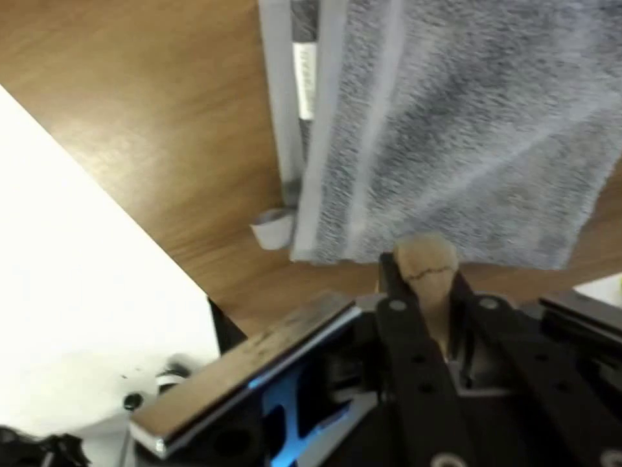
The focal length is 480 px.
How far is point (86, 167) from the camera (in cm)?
28.0
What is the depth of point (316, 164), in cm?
26.8
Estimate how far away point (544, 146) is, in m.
0.253
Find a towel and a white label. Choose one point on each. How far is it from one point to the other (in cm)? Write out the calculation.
Towel: at (486, 96), depth ≈ 23.8 cm
White label: at (302, 47), depth ≈ 23.1 cm
Difference across the image ≈ 9.4 cm
Depth difference = 23.8 - 23.1 = 0.7 cm
Distance = √(difference across the image² + depth difference²) = √(9.4² + 0.7²) = 9.4 cm
